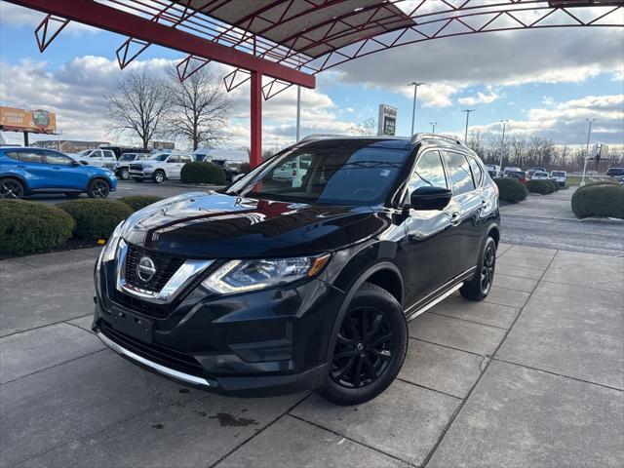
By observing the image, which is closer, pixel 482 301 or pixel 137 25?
pixel 482 301

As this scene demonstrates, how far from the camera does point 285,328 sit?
234 cm

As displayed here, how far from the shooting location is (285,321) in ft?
7.66

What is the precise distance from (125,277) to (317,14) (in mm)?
14409

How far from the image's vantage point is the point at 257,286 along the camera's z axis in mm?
2342

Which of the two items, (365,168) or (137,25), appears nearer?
(365,168)

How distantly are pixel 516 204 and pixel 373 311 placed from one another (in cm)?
2108

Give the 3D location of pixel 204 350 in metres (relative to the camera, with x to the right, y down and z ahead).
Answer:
(-0.56, 0.61, 2.31)

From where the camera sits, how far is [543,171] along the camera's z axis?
55.5m

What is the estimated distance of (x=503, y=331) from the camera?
4477 millimetres

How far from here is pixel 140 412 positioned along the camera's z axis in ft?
9.28

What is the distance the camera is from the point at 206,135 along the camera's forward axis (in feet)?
164

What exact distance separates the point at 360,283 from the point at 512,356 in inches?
80.3

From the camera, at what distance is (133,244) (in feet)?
8.71

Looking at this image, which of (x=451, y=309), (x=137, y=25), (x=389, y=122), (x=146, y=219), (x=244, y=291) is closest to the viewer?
(x=244, y=291)

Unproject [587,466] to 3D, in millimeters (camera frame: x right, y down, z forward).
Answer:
(1535, 1296, 2475)

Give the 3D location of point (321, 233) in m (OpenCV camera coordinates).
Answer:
(0.05, 0.00, 2.60)

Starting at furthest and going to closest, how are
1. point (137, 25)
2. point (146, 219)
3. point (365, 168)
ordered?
point (137, 25) > point (365, 168) > point (146, 219)

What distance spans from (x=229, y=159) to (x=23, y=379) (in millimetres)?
35277

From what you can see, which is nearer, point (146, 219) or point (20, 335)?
point (146, 219)

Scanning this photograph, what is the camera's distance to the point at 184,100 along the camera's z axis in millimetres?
48688

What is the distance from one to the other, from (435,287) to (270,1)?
12.3m

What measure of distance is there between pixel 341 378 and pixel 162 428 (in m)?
1.13
